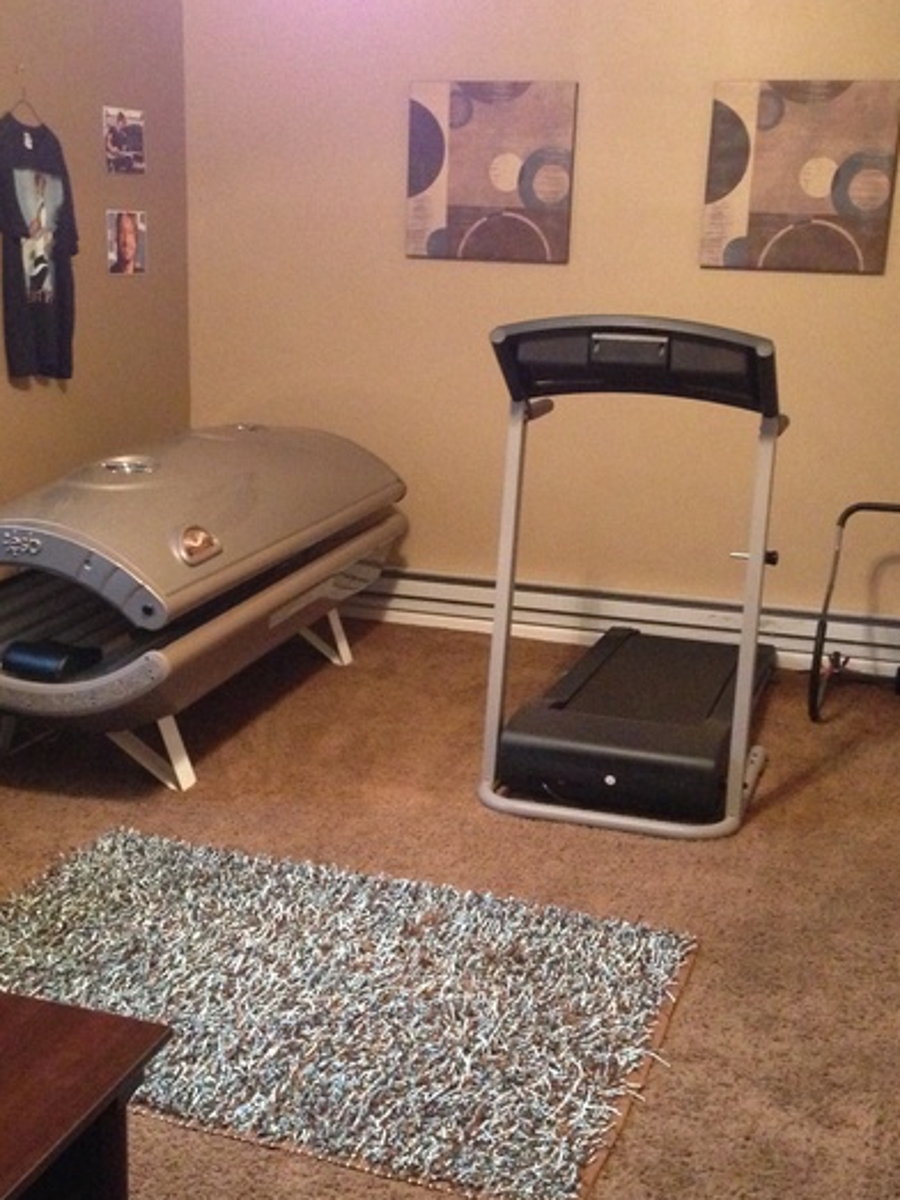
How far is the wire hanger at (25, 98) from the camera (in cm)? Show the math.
Edge pixels: (18, 64), (38, 125)
Real size ~ 18.2 cm
Size in the image = sqrt((38 - 18)**2 + (125 - 64)**2) = 64 px
Focal length ~ 1520 px
Depth = focal length * real size / size in the image = 1520 * 18.2 / 64 = 432.2 cm
